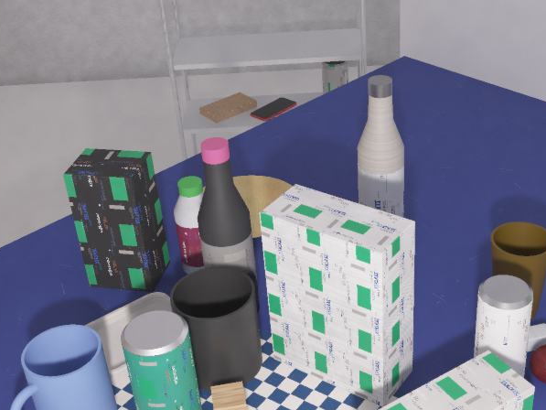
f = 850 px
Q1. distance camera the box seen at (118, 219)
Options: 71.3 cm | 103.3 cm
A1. 103.3 cm

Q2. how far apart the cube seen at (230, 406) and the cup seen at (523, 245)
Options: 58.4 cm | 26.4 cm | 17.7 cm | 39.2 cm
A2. 39.2 cm

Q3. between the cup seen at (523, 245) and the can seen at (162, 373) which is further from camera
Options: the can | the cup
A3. the cup

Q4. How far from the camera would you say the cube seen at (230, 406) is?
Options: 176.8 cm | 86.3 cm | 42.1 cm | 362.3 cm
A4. 86.3 cm

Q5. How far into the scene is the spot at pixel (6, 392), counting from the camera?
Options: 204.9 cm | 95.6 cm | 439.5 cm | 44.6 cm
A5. 95.6 cm

